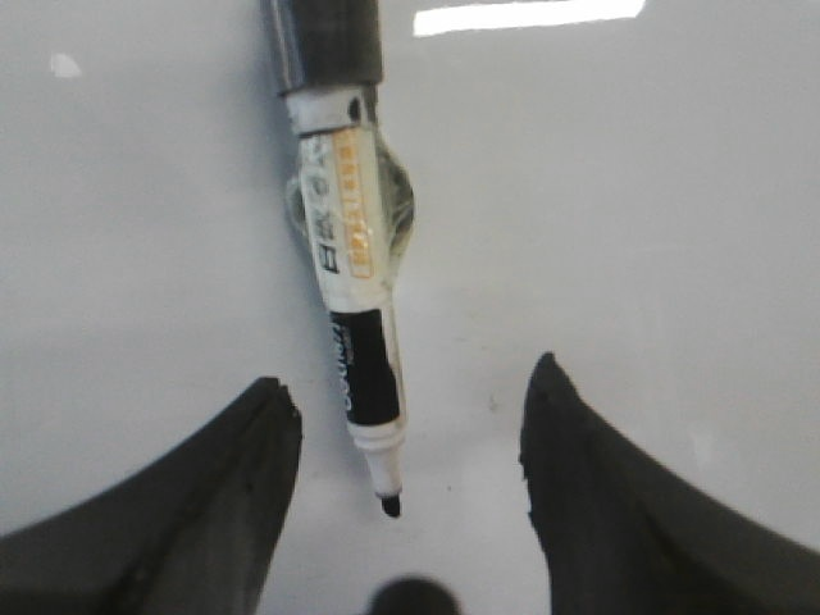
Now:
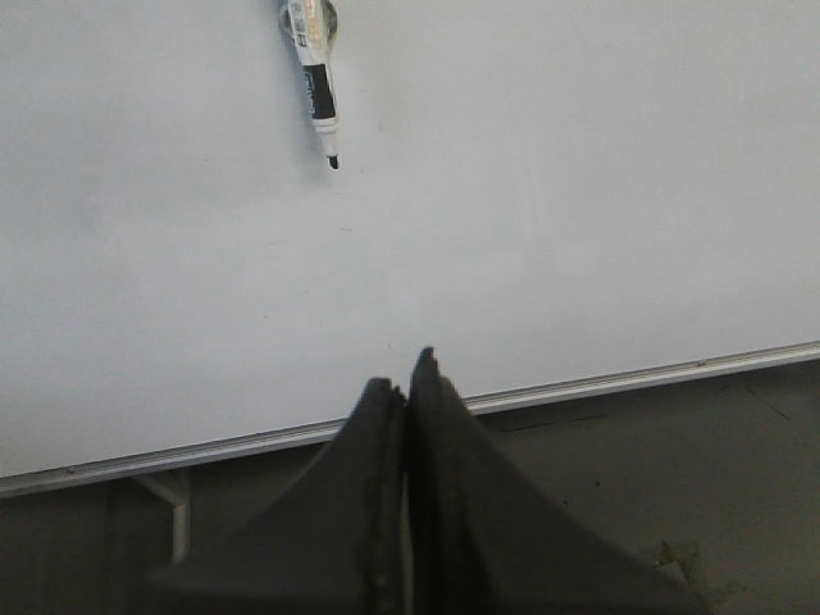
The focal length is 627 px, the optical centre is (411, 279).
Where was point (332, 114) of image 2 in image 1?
[391, 414]
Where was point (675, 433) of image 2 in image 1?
out of view
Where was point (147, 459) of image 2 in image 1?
out of view
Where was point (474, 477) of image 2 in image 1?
on the gripper
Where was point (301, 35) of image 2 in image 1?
[328, 247]
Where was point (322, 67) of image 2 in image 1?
[373, 315]
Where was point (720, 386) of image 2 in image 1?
out of view
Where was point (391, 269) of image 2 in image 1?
out of view
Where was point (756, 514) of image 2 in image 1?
out of view
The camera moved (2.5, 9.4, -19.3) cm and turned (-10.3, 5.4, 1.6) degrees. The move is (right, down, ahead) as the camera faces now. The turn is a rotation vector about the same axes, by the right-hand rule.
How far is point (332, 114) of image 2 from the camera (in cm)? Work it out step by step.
Match in image 1: (391, 414)
Lens distortion: small
Corrected for the turn = (391, 414) rotated by (10.3, -5.4, -1.6) degrees = (335, 301)
Disparity in y = 301 − 114 = 187 px
Pixels from centre = 301 − 279 = 22 px
Depth = (focal length × move down − pixels from centre × move ahead) ÷ disparity = (627 × 9.4 − 22 × (-19.3)) ÷ 187 = (5893.8 − (-424.6)) ÷ 187 = 6318.4 ÷ 187 = 33.8 cm
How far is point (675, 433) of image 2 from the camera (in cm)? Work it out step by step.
Match in image 1: out of view, so can't triangulate
Estimated depth ≈ 117.8 cm
